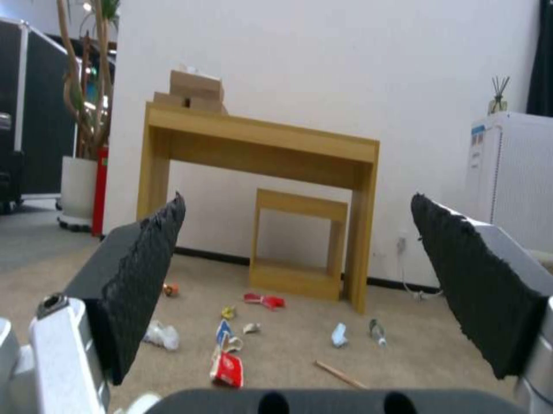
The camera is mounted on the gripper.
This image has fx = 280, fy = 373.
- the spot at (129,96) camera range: 2.16 meters
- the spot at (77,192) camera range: 2.32 meters
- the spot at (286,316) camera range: 1.42 meters
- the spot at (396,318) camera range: 1.62 meters
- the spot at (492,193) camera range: 1.67 meters
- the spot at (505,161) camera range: 1.66 meters
